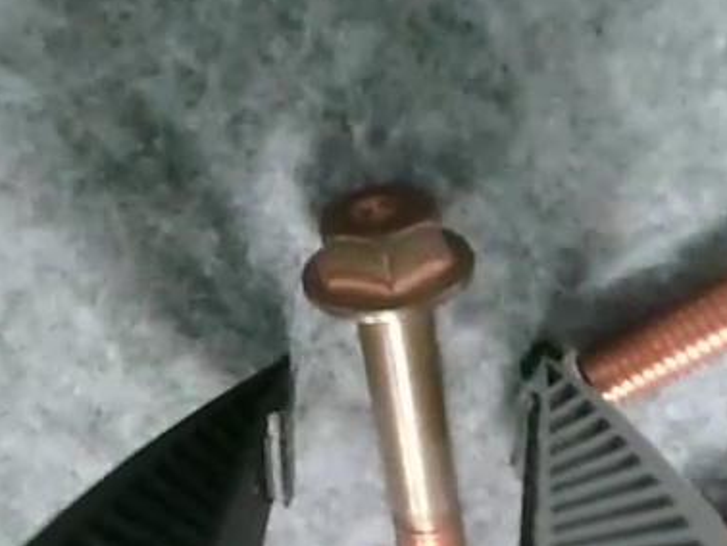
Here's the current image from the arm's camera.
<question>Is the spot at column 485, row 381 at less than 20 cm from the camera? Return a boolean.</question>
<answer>true</answer>
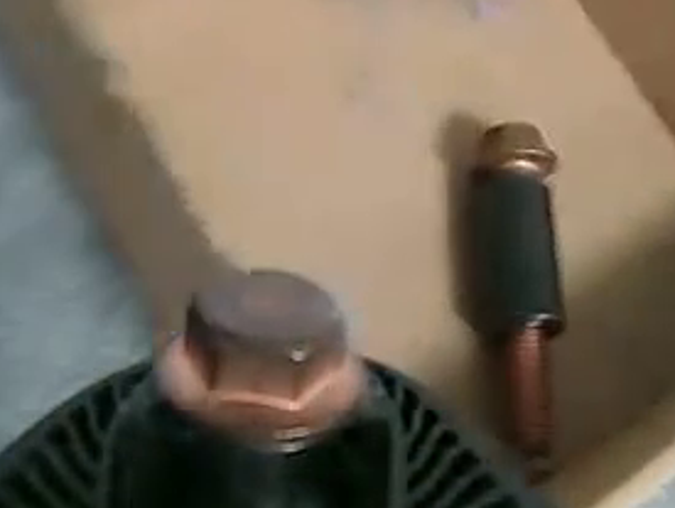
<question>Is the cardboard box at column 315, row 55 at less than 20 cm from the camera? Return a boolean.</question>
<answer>false</answer>
